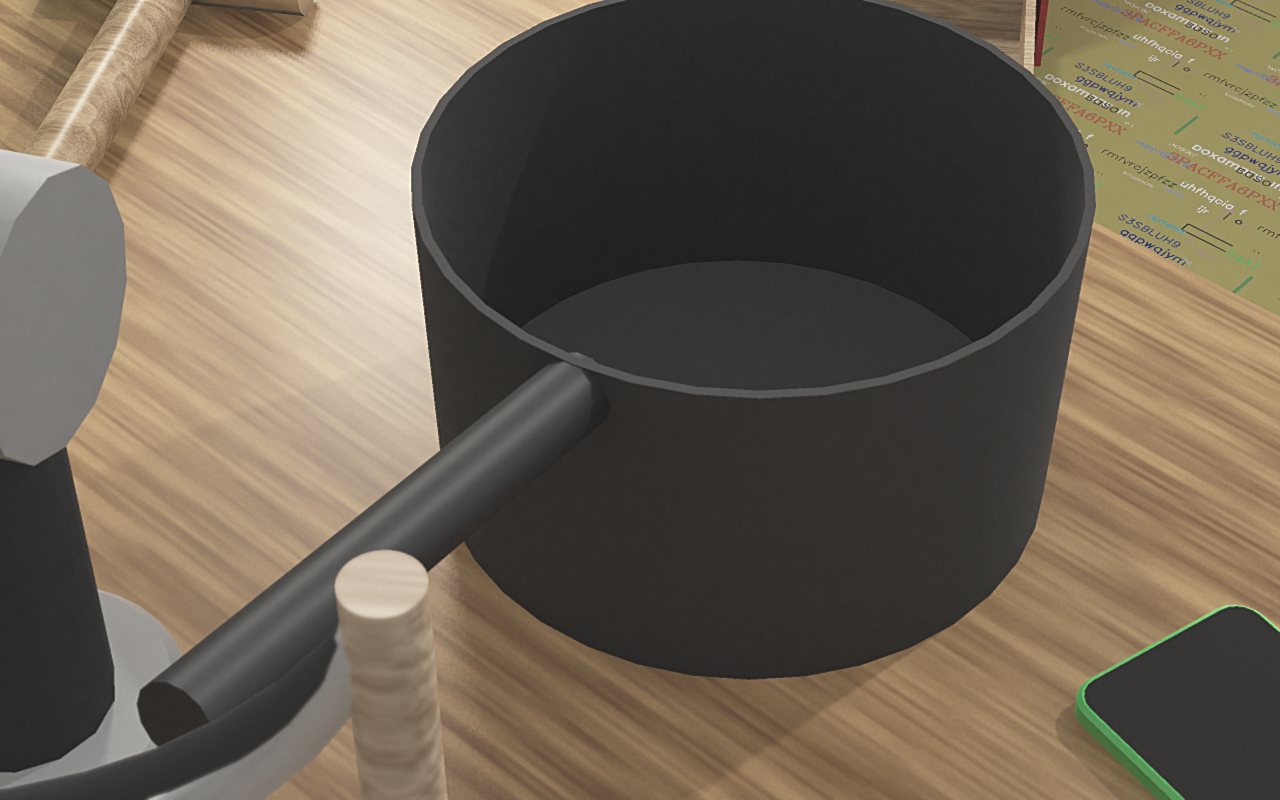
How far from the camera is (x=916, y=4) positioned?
2202 millimetres

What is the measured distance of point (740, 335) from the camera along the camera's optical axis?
0.848m

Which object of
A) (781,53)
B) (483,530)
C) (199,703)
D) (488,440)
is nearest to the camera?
(199,703)

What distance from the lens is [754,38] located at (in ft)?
2.681

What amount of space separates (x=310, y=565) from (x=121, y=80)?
0.396m

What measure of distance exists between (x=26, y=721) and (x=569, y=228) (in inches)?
10.69

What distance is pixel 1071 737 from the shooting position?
0.722 m

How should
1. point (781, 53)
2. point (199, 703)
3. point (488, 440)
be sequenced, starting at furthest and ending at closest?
point (781, 53)
point (488, 440)
point (199, 703)

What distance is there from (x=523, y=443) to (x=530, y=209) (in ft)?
0.650

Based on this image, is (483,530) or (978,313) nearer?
(483,530)

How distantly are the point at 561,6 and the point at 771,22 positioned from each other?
8.17 inches

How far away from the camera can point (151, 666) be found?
2.287ft

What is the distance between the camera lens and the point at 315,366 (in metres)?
0.843

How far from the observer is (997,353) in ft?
2.232

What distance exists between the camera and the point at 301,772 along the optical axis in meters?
0.714

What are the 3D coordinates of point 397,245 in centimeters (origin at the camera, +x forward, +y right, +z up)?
(89.1, -8.6, 5.5)

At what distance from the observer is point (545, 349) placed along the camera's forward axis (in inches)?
26.54

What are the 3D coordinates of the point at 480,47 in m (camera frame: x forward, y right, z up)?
(0.982, -0.063, 0.138)

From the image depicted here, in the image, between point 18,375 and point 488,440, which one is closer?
point 18,375

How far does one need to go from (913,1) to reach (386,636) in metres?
1.859

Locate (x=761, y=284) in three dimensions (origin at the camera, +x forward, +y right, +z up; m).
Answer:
(0.868, 0.042, 0.040)

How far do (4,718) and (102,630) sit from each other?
37mm
